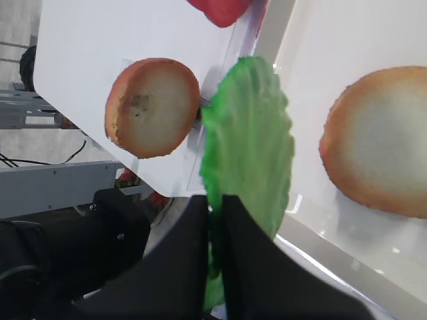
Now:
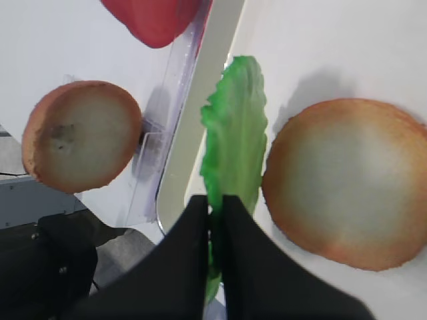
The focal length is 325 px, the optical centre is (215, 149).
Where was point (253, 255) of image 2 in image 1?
on the gripper
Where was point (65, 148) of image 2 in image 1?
[140, 116]
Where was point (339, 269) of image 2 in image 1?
[390, 224]
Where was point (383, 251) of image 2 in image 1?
out of view
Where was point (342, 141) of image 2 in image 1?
[399, 103]
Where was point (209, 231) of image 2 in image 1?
on the gripper
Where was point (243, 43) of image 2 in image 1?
[301, 22]
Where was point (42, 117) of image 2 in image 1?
[124, 87]
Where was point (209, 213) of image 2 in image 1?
on the gripper
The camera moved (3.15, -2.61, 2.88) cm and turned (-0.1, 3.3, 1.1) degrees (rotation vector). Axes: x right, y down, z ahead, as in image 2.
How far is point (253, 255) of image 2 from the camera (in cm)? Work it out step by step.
Match in image 1: it moves with the camera, so can't triangulate
Depth by eye ≈ 7.8 cm
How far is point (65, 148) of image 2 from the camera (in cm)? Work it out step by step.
Match in image 1: (140, 116)
Lens distortion: small
With the camera's turn undone = (140, 116) rotated by (0.1, -3.3, -1.1) degrees = (119, 117)
Shift in x = 119 - 65 = 54 px
Pixels from centre = 119 - 215 = -96 px
Depth = (focal length × move right - pixels from centre × move ahead) / shift = (325 × 3.15 - (-96) × 2.88) / 54 = (1023.75 - (-276.48)) / 54 = 1300.23 / 54 = 24.1 cm
